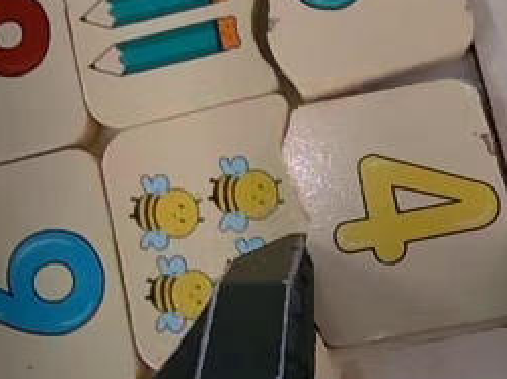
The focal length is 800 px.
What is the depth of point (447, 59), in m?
0.111
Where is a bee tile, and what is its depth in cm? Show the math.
Position in the image: (187, 238)
Edges: (118, 250), (303, 215)
Apparent size = sqrt((303 - 118)^2 + (250 - 215)^2) = 188 px
True size ≈ 2.7 cm
Depth = focal length * true size / apparent size = 800 * 2.7 / 188 = 11.5 cm
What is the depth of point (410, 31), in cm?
11.0
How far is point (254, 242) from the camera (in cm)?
11.0
